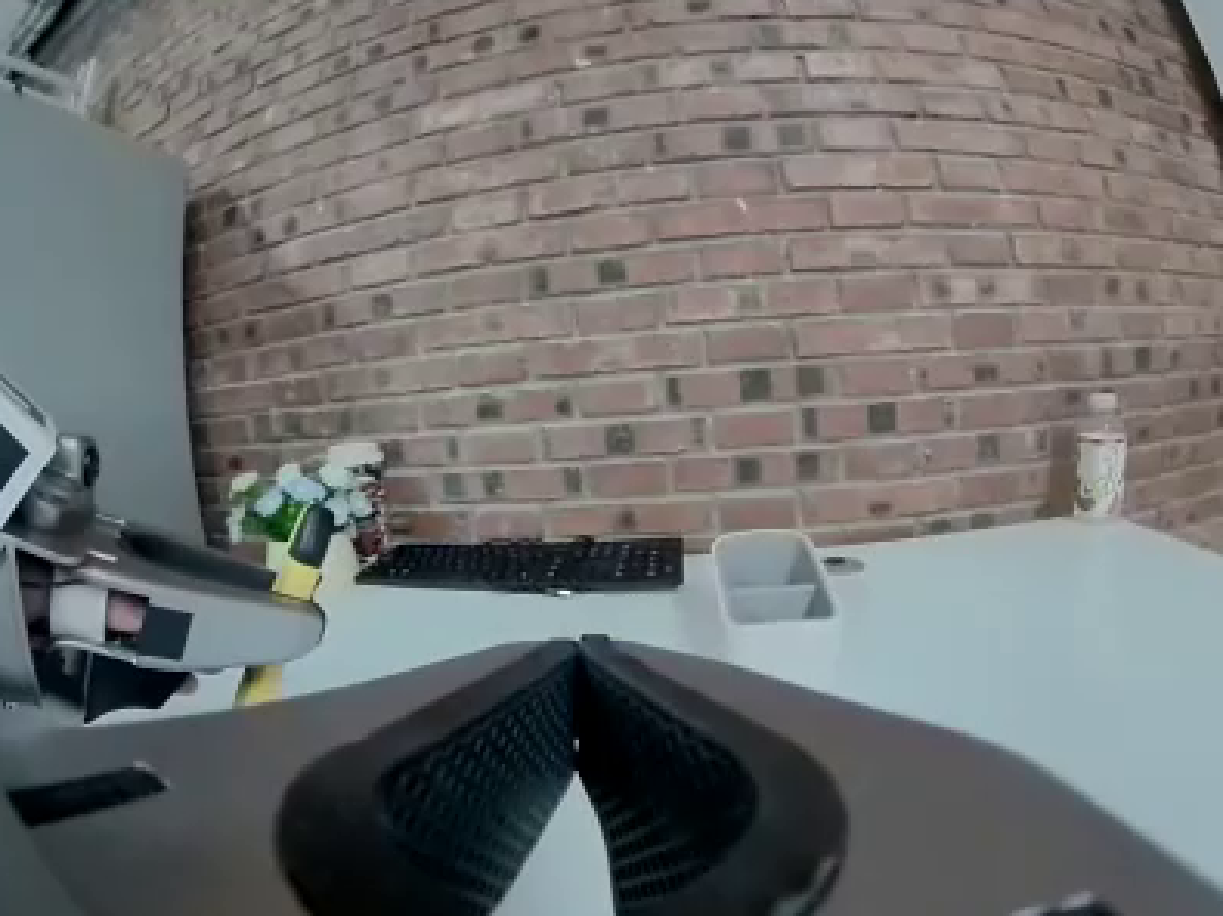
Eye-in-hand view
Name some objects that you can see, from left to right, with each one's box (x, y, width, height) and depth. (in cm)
1. potted flower plant: [226, 443, 158, 145], 55.8 cm
2. black keyboard: [359, 538, 325, 56], 56.1 cm
3. white plastic container: [712, 529, 130, 143], 36.7 cm

